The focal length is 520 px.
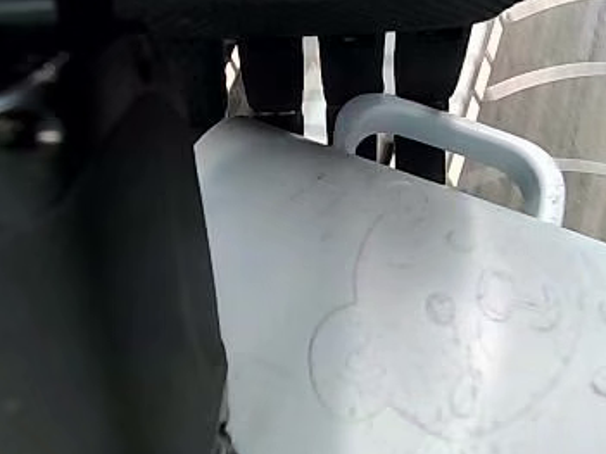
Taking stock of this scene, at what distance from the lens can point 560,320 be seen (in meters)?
0.082

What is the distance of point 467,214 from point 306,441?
0.146ft

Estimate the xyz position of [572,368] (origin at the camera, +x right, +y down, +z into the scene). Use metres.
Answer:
(0.040, 0.021, 0.079)

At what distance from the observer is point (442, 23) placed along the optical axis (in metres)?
0.080

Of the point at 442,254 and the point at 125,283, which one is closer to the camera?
the point at 125,283

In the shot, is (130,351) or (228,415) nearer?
(130,351)

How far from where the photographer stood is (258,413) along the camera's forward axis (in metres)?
0.080

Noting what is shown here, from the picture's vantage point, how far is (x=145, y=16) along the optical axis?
5.9cm

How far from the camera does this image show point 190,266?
69 millimetres

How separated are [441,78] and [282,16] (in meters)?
0.055

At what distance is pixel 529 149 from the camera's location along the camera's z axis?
0.116 meters

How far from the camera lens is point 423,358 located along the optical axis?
8.0 cm

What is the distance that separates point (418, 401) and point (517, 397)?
0.014 meters

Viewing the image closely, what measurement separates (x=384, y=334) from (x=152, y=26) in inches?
2.15

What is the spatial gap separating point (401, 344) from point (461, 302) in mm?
12

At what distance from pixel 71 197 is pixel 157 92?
0.79 inches

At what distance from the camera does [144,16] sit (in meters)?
0.059

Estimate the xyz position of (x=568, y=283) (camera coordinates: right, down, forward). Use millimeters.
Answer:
(43, 9, 84)

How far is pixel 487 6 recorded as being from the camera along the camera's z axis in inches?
2.83

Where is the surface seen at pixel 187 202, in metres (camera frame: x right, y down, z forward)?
(-0.015, -0.003, 0.068)

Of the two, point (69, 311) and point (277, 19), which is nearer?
point (69, 311)
